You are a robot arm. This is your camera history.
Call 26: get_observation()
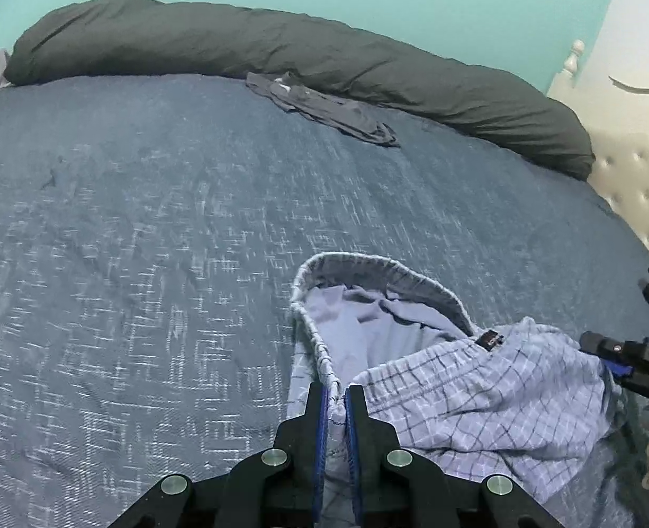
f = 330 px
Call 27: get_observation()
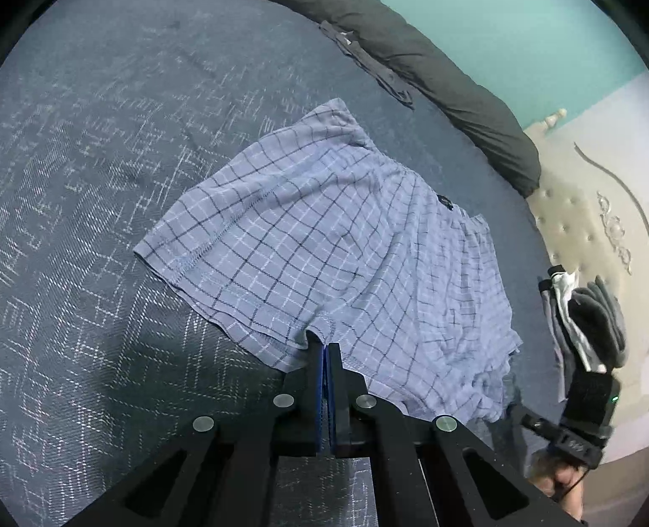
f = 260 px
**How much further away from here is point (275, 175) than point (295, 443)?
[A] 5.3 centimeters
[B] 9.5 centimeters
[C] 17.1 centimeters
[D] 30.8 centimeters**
B

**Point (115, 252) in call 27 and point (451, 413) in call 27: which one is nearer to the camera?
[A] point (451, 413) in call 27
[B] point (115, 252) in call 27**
B

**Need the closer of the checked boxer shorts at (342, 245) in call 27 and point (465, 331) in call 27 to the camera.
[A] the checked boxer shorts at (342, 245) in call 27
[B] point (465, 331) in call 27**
A

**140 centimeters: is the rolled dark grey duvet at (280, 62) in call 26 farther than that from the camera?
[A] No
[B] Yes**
A

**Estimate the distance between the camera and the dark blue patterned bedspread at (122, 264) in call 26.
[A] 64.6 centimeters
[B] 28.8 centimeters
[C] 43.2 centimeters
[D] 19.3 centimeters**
D

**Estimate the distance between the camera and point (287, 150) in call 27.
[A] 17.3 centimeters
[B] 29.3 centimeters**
A

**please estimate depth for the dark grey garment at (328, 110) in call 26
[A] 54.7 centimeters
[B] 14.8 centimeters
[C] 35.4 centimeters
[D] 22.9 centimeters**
A

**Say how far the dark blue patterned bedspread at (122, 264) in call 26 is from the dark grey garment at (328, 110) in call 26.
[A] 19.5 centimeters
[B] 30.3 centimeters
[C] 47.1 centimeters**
C

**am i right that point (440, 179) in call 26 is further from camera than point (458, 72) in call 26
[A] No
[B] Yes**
A

